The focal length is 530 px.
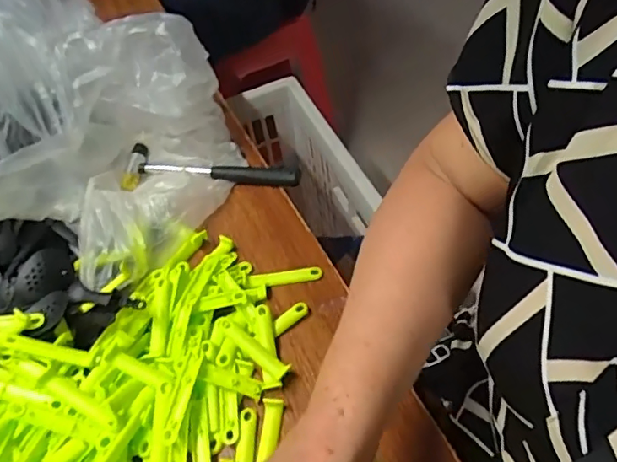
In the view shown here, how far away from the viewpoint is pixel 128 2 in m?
1.00

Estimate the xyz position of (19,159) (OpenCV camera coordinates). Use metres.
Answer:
(-0.278, -0.068, 0.506)

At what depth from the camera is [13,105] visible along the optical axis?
1.816ft

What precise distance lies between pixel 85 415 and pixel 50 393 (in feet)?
0.11

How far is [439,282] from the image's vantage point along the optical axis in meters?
0.35

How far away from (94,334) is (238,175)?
0.23m

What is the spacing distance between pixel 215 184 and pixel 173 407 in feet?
0.83

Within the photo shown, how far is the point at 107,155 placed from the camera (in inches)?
24.32

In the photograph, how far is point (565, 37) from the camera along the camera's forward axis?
0.25m

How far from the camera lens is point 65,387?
0.42 metres

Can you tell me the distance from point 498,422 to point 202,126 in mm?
419

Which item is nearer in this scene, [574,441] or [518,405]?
[574,441]

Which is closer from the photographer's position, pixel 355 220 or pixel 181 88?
pixel 181 88

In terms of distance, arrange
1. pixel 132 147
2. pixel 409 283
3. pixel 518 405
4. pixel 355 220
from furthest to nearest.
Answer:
pixel 355 220 > pixel 132 147 > pixel 409 283 > pixel 518 405

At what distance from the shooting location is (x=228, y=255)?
52.1 centimetres

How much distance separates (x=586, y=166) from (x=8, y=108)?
56.1 centimetres

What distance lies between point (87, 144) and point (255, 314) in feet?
0.92

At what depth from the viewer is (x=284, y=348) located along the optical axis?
1.535 ft

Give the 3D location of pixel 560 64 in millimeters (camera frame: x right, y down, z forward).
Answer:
(119, -79, 250)

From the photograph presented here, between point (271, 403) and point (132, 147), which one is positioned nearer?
point (271, 403)

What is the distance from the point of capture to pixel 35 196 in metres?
0.54

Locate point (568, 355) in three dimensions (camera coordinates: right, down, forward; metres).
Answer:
(0.115, 0.055, 0.234)

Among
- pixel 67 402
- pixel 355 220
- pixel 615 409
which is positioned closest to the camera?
pixel 615 409
